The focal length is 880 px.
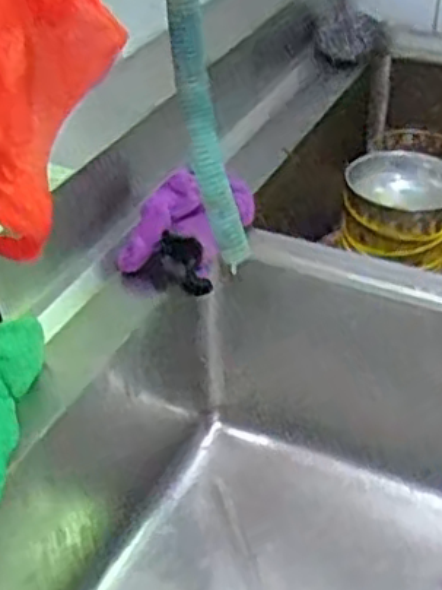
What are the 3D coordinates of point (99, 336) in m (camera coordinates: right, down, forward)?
(-0.102, 0.035, 0.752)

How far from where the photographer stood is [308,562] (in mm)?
835

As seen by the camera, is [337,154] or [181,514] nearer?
[181,514]

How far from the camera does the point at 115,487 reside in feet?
2.87

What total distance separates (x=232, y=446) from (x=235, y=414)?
36 millimetres

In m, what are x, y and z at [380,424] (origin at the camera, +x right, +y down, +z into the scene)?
(0.160, 0.129, 0.898)

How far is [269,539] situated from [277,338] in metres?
0.20

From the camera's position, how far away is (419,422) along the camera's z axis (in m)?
0.89

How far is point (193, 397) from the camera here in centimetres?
90.9

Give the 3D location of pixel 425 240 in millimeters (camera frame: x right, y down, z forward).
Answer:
(223, -60, 958)

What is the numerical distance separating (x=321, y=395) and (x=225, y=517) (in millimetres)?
154

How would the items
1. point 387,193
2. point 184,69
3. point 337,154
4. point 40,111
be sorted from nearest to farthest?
point 184,69 → point 40,111 → point 387,193 → point 337,154

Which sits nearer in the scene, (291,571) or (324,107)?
(291,571)

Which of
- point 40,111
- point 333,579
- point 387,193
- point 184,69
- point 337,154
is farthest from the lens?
point 337,154

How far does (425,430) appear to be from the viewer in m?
0.89

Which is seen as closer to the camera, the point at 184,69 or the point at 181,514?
the point at 184,69

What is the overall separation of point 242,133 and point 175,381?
0.31 meters

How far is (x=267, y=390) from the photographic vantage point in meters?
0.94

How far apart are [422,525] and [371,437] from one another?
0.10 m

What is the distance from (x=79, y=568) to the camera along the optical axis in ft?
2.52

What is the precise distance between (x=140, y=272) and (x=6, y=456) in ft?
0.74

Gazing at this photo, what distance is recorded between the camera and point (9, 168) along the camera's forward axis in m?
0.58

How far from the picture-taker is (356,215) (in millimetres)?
946
